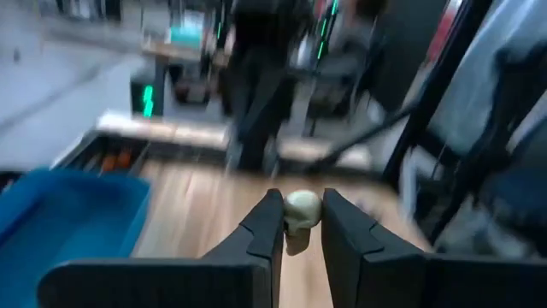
Distance of the spot at pixel (174, 125) from the lens? Measure in centimetres. Answer in a sentence. It's 76.4 centimeters away.
At what distance from the camera does the spot at pixel (71, 31) appear? Measure in centimetres. Tell me briefly. About 418.7 centimeters from the camera.
How far from the camera would you say the spot at pixel (326, 291) is? Measure in centimetres. Answer in a sentence. That's 43.5 centimeters.
Between the spot at pixel (103, 103) and the spot at pixel (259, 219), which is nearer the lens? Tell me briefly. Should be the spot at pixel (259, 219).
The spot at pixel (167, 137): more than 100 centimeters from the lens or not? Yes or no? No.
Estimate the distance between the camera and the spot at pixel (47, 62). Measure in centimetres. Tell me briefly. Around 312.0 centimeters.
Calculate the distance from the spot at pixel (103, 103) to the spot at pixel (259, 219). Measure in centimetres. Tell me briefly. About 307.0 centimeters.
